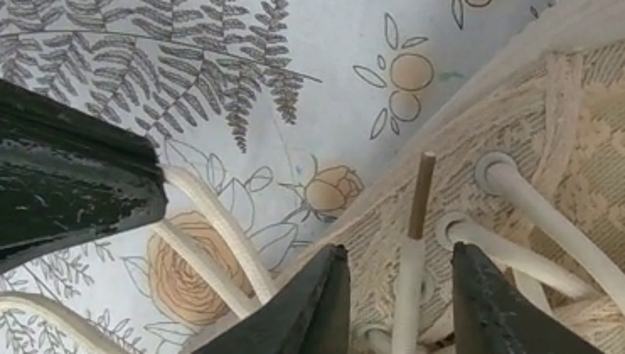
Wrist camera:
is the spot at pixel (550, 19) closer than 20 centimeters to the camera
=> Yes
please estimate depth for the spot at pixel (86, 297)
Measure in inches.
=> 10.6
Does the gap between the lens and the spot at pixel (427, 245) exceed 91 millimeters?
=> Yes
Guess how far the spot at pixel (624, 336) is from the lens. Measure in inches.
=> 5.8
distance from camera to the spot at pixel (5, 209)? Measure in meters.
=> 0.160
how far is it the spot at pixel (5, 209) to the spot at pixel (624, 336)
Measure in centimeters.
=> 13.2
